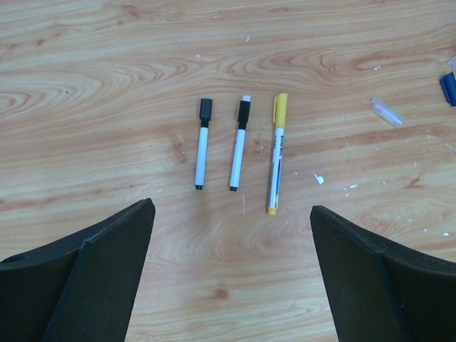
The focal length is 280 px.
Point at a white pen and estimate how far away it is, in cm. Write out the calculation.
Position in the image: (244, 107)
Edges: (233, 190), (246, 95)
Size in pixels = √((246 - 233)² + (190 - 95)²) = 96 px
True size ≈ 11.1 cm
Distance = focal length · true size / size in pixels = 280 · 11.1 / 96 = 32.4 cm
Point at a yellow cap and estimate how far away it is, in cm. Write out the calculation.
Position in the image: (281, 101)
Edges: (278, 126), (281, 93)
Size in pixels = √((281 - 278)² + (126 - 93)²) = 33 px
True size ≈ 4.0 cm
Distance = focal length · true size / size in pixels = 280 · 4.0 / 33 = 33.9 cm
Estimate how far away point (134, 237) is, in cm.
12.2
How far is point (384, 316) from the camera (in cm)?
7.4
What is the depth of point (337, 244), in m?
0.11
